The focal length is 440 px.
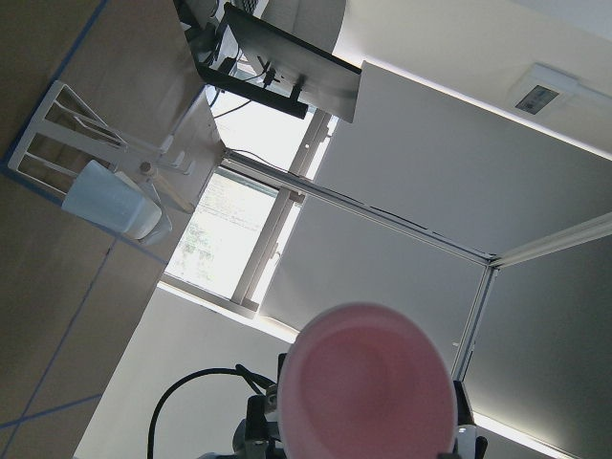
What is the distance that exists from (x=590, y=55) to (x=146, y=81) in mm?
2109

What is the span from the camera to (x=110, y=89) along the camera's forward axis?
71.6cm

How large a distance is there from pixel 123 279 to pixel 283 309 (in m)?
1.461

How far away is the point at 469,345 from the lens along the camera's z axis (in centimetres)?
128.2

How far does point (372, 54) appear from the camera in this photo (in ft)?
8.778

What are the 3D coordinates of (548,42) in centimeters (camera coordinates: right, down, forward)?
(113.6, -89.1, 208.0)

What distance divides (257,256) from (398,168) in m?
1.006

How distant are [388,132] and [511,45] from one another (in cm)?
77.7

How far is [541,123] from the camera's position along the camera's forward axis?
2614mm

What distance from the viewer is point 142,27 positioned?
730mm

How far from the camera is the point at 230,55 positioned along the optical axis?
138.9 cm

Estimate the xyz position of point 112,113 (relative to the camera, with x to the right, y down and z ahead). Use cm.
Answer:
(-32.6, -19.9, 74.6)

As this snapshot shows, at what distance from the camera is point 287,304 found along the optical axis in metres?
2.463

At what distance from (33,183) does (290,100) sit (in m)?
0.687

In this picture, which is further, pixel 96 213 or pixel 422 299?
pixel 422 299

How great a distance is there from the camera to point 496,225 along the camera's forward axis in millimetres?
2592

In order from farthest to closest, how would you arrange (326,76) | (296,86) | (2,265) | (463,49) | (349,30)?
(349,30) > (463,49) > (296,86) > (326,76) > (2,265)

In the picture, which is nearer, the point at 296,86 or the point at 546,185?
the point at 296,86

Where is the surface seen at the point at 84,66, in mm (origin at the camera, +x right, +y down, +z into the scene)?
(-317, -237, 635)

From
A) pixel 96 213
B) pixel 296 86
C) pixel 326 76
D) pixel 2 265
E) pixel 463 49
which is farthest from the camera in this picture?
pixel 463 49

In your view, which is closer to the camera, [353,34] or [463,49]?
[463,49]

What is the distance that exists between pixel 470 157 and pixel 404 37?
0.791 meters

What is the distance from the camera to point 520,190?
8.590 ft
